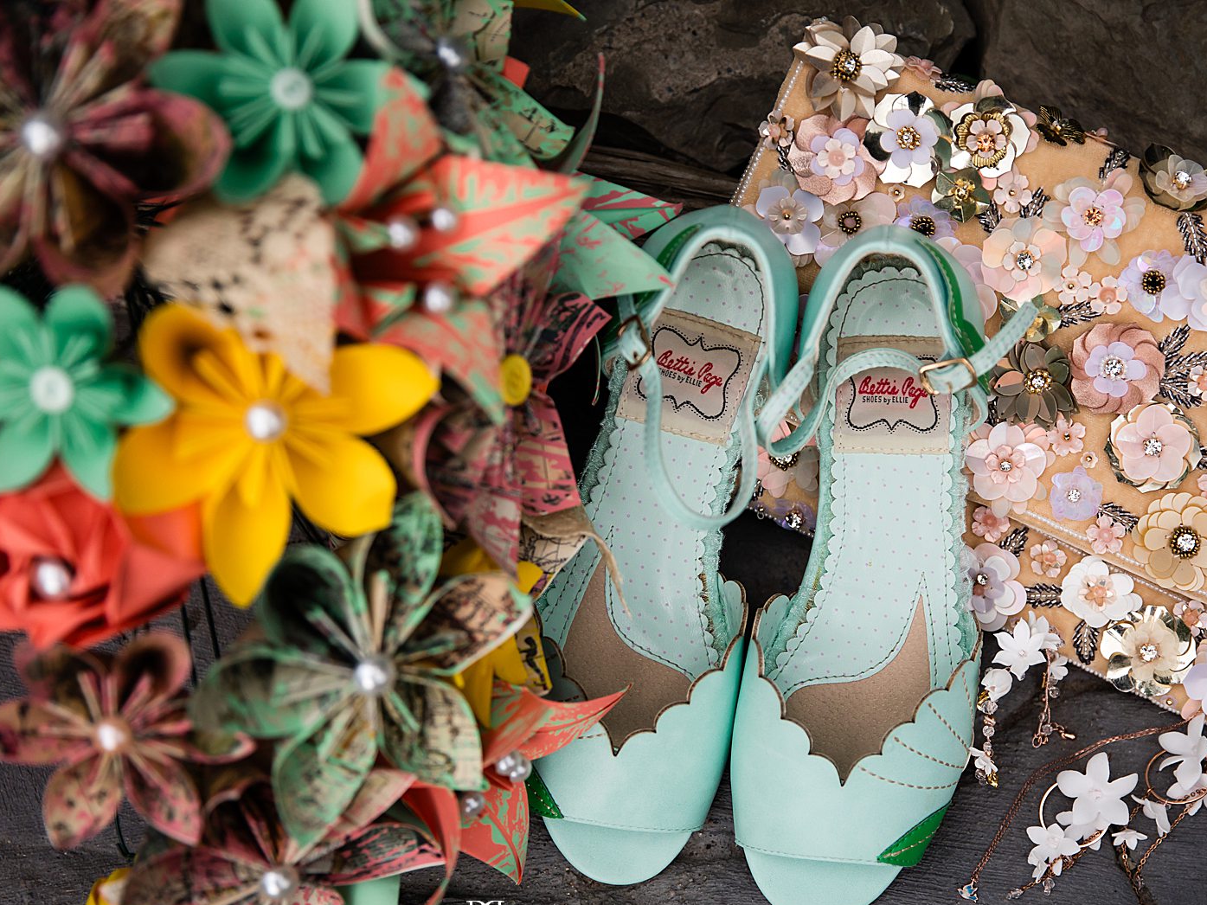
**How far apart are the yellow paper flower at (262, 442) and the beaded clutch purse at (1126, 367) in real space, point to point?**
About 33.3 centimetres, straight-line.

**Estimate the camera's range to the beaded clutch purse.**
About 48.2 centimetres.

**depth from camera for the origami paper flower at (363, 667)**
About 31.2 centimetres.

